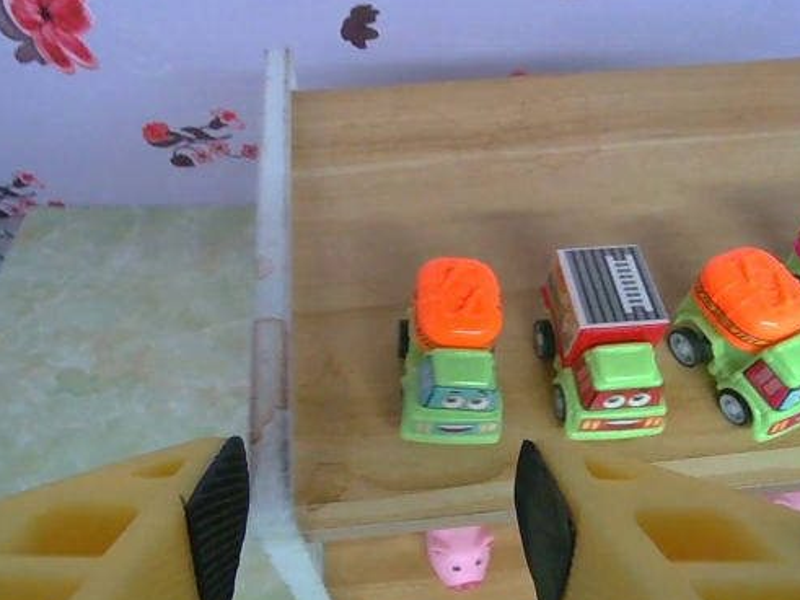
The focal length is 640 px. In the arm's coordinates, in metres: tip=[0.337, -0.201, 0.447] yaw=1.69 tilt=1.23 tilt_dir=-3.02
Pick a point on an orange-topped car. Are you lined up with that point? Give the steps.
Orange-topped car: pixel (743, 318)
Spot straight below the gripper: (377, 588)
Offset right in the picture ≈ 0.104 m
Offset up in the picture ≈ 0.064 m
Picture right, in the arm's axes = (cos(yaw), sin(yaw)) = (cos(1.69), sin(1.69)) = (-0.119, 0.993)
Picture up, in the arm's axes = (-sin(yaw), cos(yaw)) = (-0.993, -0.119)
Move = offset right × picture right + offset up × picture up = 0.104 × (-0.119, 0.993) + 0.064 × (-0.993, -0.119) = (-0.076, 0.096) m
Goal = tip + move = (0.337, -0.201) + (-0.076, 0.096) = (0.261, -0.105) m
Distance to move = √((-0.076)² + 0.096²) = 0.122 m
Lined up (within 0.02 m)? 0.122 ≥ 0.02, so no
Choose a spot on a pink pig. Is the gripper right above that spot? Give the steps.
Pink pig: pixel (458, 551)
Spot straight below the gripper: (377, 588)
Offset right in the picture ≈ 0.040 m
Offset up in the picture ≈ 0.048 m
Picture right, in the arm's axes = (cos(yaw), sin(yaw)) = (cos(1.69), sin(1.69)) = (-0.119, 0.993)
Picture up, in the arm's axes = (-sin(yaw), cos(yaw)) = (-0.993, -0.119)
Move = offset right × picture right + offset up × picture up = 0.040 × (-0.119, 0.993) + 0.048 × (-0.993, -0.119) = (-0.052, 0.034) m
Goal = tip + move = (0.337, -0.201) + (-0.052, 0.034) = (0.285, -0.167) m
Distance to move = √((-0.052)² + 0.034²) = 0.062 m
Lined up (within 0.02 m)? 0.062 ≥ 0.02, so no
